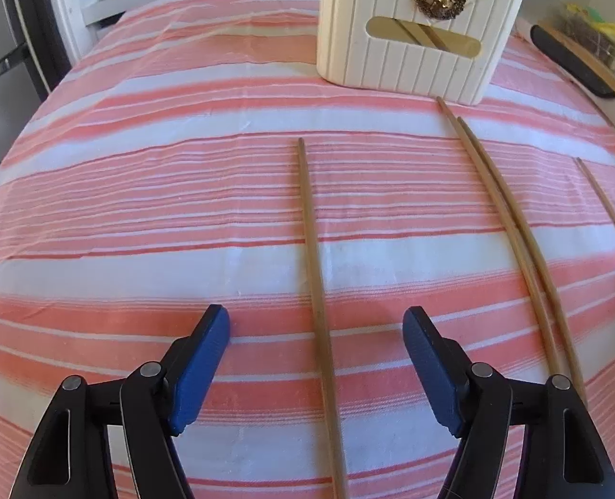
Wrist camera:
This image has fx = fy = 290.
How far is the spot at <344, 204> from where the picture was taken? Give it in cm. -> 15.3 cm
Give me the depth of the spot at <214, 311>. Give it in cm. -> 10.9 cm
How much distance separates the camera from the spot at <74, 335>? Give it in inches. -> 4.3 in
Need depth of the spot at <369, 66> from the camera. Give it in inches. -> 7.6 in
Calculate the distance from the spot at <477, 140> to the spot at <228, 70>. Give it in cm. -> 21.5 cm
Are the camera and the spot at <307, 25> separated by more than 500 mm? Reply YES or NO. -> NO
